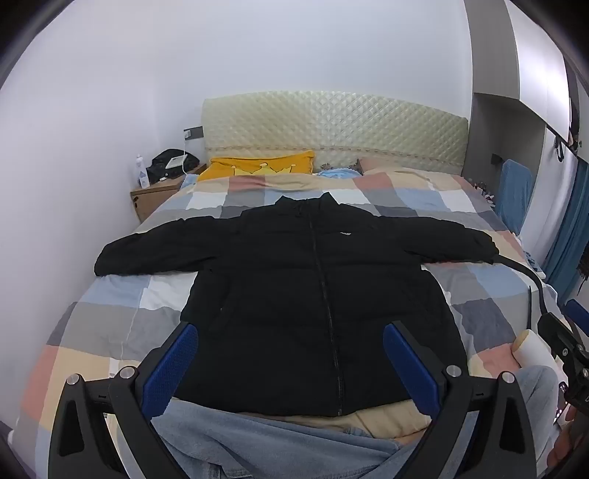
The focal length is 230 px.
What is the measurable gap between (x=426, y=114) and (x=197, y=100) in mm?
1519

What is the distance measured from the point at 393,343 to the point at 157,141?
1916mm

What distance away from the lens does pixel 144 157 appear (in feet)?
4.132

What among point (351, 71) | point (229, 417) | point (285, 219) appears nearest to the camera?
point (229, 417)

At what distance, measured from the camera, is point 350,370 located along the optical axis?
32.9 centimetres

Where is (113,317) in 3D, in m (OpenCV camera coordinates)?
(-0.462, 0.153, 0.441)

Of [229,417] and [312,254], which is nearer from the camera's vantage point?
[229,417]

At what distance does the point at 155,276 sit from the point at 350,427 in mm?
610

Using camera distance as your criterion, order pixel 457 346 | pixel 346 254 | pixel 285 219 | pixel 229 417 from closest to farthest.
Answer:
pixel 229 417, pixel 457 346, pixel 346 254, pixel 285 219

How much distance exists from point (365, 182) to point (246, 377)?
1.041 metres

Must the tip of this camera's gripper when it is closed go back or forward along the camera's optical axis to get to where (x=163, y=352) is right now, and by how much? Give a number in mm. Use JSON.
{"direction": "back", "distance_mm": 49}

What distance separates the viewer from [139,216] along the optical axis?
4.216ft

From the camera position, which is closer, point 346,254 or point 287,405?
point 287,405

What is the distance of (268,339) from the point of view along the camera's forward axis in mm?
376

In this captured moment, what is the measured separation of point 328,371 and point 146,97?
74.87 inches

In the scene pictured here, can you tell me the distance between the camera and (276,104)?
112.2 centimetres

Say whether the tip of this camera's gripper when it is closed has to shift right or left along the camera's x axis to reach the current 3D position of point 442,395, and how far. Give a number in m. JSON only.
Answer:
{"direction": "right", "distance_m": 0.053}

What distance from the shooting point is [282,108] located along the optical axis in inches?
44.73

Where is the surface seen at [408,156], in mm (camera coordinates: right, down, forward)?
(747, -648, 1199)

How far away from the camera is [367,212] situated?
76.3 centimetres

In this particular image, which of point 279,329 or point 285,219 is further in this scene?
point 285,219

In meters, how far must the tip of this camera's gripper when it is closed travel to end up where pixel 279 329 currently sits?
0.281

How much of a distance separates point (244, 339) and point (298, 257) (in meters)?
0.268

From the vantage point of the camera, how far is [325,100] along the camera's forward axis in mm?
1088

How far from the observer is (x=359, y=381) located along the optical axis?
0.312 meters

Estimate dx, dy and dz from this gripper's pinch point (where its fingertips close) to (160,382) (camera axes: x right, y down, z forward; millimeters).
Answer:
(-52, 15, -61)

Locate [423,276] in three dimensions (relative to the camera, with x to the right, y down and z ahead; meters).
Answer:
(0.335, 0.048, 0.503)
